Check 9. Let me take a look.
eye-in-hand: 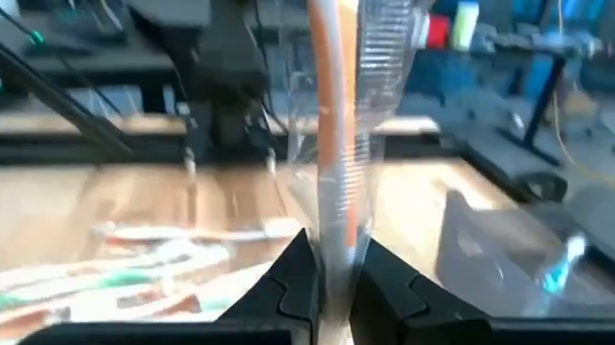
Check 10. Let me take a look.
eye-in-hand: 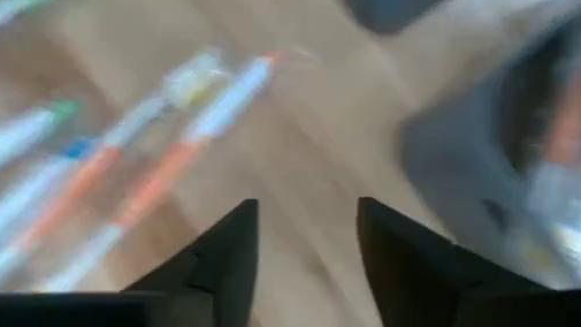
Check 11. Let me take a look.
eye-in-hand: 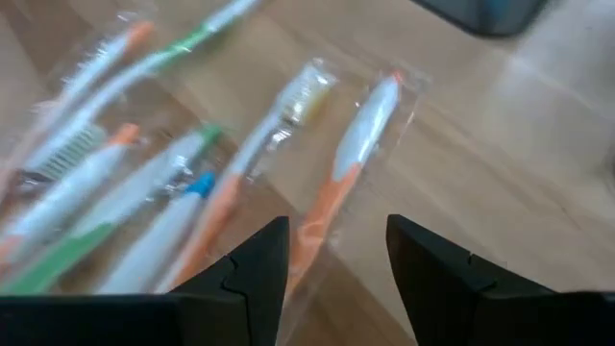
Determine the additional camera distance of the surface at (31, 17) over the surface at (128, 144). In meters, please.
0.050 m
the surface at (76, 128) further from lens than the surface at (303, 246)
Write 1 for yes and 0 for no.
1
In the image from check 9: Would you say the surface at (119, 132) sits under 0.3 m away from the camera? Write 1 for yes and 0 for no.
0
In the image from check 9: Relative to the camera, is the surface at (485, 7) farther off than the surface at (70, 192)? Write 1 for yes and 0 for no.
1
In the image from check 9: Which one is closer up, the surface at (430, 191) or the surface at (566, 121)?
the surface at (430, 191)
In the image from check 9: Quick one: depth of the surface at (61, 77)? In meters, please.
0.662 m
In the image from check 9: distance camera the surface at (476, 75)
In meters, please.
3.751 m
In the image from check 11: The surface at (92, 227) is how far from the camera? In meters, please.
0.124 m
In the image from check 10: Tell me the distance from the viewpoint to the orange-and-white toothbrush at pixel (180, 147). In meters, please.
0.183 m
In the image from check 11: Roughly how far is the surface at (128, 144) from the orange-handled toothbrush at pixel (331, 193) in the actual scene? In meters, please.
0.101 m
